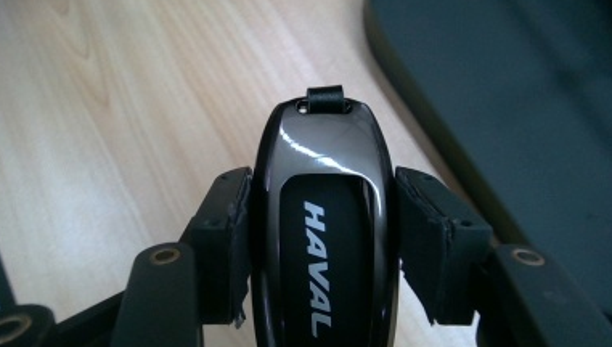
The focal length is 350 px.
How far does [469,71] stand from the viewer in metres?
0.221

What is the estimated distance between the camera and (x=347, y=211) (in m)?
0.082

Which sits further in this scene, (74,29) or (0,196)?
(74,29)

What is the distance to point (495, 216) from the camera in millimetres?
196

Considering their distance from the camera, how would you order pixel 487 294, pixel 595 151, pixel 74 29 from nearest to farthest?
pixel 487 294
pixel 595 151
pixel 74 29

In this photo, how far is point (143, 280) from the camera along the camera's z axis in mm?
57

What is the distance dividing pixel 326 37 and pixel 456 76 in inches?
3.38

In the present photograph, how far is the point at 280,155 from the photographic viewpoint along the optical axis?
81 mm

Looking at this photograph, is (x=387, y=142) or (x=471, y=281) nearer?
(x=471, y=281)

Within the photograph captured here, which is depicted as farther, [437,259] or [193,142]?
[193,142]

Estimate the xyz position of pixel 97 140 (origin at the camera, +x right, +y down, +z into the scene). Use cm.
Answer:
(-13.6, -2.1, 22.1)

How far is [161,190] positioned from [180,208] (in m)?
0.017

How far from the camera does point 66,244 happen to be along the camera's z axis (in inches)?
8.21

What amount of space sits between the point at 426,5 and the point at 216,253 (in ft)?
0.749

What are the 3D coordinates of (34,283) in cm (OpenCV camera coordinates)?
(-16.5, 6.7, 20.4)

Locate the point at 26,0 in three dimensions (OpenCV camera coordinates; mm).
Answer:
(-201, -125, 243)

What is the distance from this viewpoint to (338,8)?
0.233m

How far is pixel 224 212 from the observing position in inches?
2.80

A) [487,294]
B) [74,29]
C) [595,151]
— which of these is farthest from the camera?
[74,29]

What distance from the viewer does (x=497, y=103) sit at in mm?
216

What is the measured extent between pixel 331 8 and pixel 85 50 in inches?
6.71

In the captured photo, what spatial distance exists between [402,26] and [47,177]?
24.9cm

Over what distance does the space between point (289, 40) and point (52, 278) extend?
0.210m
